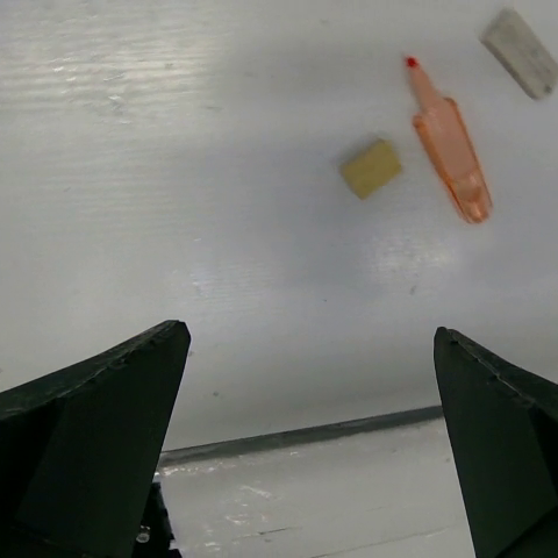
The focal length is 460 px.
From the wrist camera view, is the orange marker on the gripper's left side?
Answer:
no
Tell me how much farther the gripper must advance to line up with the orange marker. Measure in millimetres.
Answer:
166
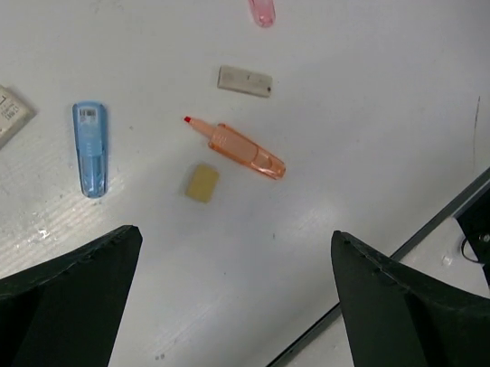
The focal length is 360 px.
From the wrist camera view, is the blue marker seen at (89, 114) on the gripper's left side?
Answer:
yes
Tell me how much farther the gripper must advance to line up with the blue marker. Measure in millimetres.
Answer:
170
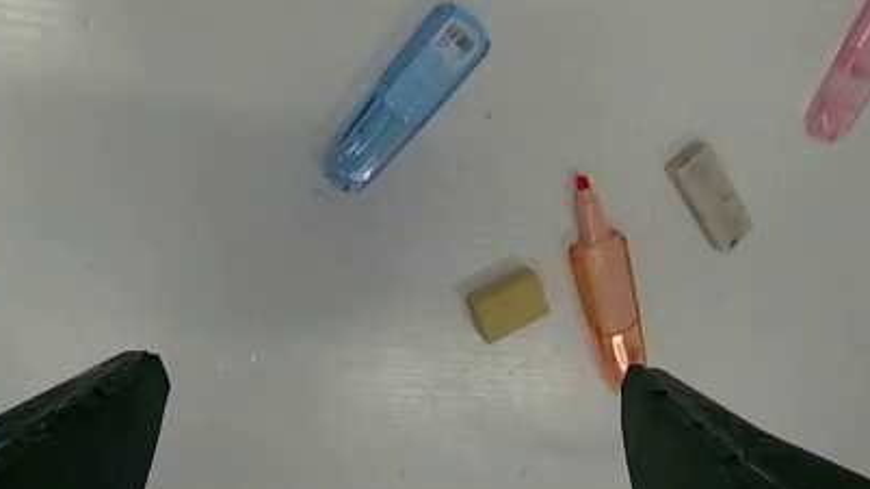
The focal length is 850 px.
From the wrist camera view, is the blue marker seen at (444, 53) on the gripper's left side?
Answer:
no
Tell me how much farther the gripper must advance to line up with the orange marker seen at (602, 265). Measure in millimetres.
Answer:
171
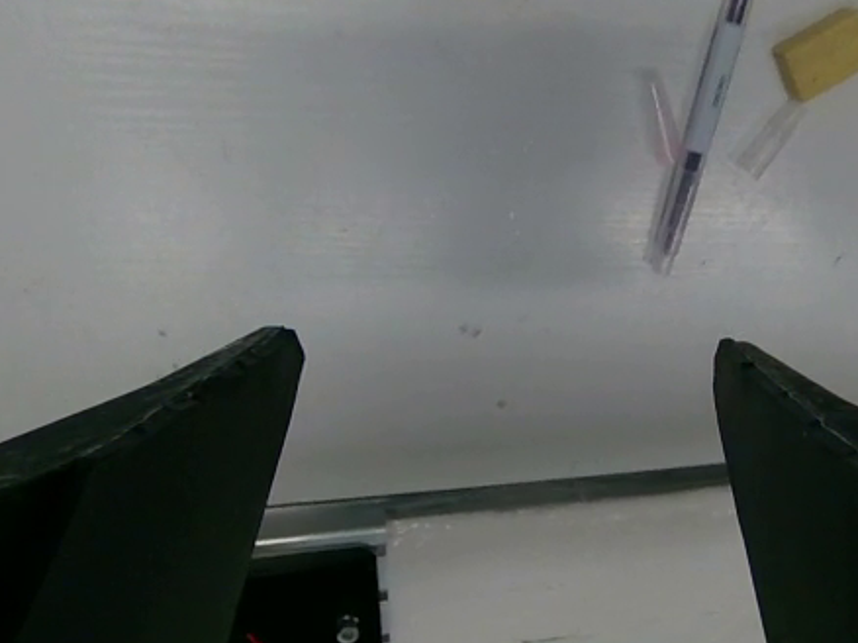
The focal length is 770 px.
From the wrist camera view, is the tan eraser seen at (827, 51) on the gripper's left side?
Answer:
no
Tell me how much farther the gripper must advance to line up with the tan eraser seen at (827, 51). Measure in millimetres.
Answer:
159
